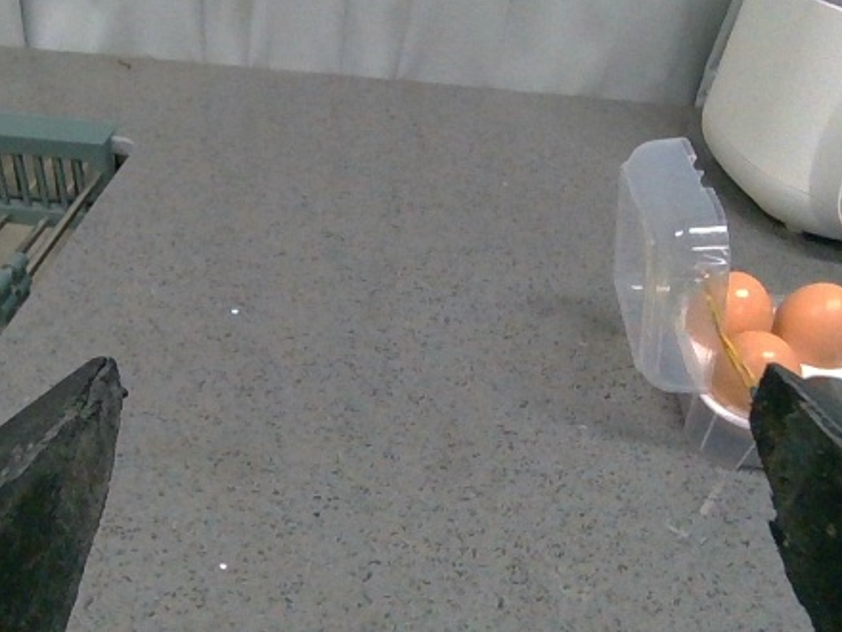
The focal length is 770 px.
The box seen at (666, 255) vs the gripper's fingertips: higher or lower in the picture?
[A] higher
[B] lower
[A] higher
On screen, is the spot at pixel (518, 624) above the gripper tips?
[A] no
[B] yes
[A] no
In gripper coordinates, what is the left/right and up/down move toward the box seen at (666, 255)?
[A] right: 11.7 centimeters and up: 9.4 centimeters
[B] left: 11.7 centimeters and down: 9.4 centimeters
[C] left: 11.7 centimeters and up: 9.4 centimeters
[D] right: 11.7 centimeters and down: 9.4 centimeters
[D] right: 11.7 centimeters and down: 9.4 centimeters
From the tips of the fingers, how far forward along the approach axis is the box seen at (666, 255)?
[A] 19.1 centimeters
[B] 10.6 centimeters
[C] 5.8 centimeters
[A] 19.1 centimeters
